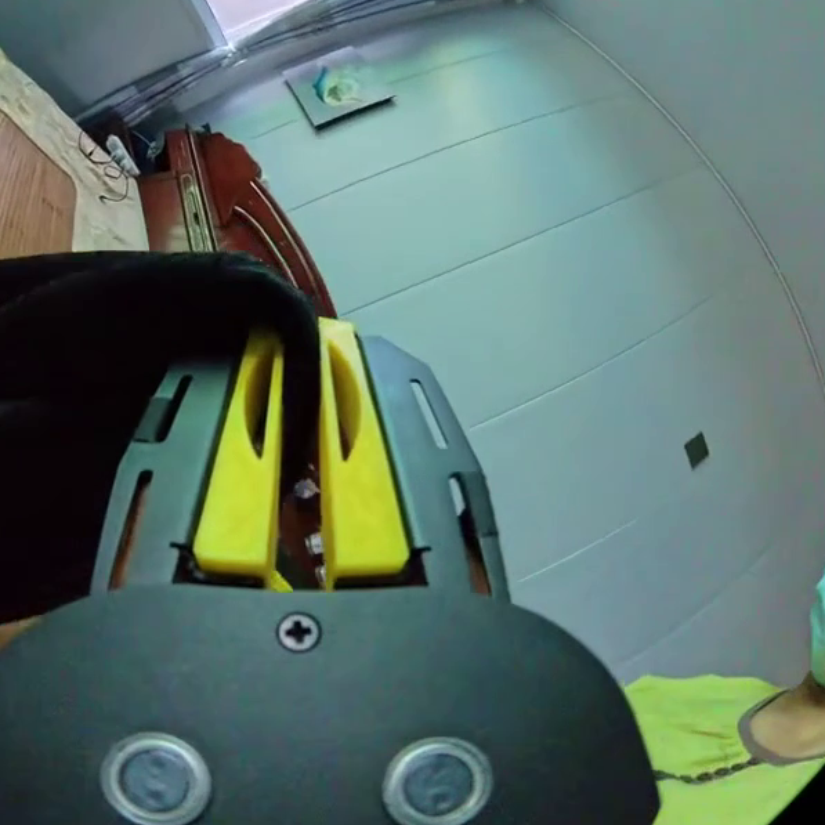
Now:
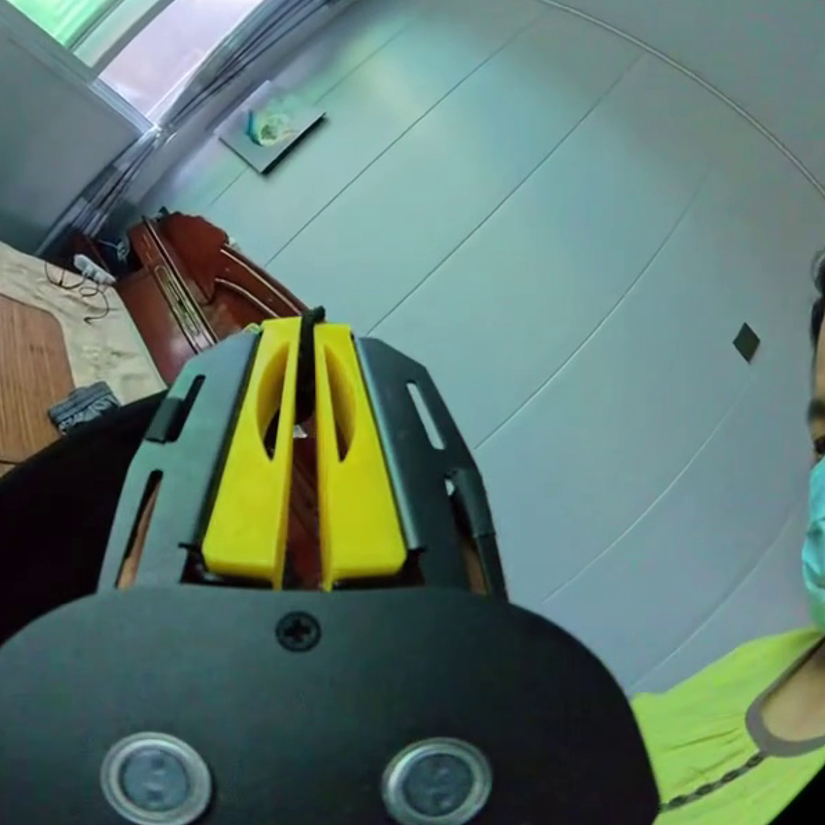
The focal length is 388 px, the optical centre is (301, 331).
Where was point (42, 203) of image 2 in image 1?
[93, 77]
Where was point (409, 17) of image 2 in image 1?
[504, 43]
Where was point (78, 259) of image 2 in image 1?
[111, 139]
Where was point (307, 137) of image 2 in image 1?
[369, 111]
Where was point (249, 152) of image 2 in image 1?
[310, 104]
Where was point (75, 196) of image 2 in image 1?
[126, 83]
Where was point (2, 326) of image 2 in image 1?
[23, 170]
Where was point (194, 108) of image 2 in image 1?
[273, 43]
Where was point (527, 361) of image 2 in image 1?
[497, 386]
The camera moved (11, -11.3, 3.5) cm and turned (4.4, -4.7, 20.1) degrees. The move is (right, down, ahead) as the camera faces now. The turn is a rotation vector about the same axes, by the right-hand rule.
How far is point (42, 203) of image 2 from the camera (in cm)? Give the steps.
Same point in image 1: (93, 77)
Lens distortion: too large to triangulate
Depth by eye ≈ 246.3 cm
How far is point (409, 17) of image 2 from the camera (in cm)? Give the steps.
Same point in image 1: (504, 43)
Lens distortion: too large to triangulate
Depth by eye ≈ 237.3 cm
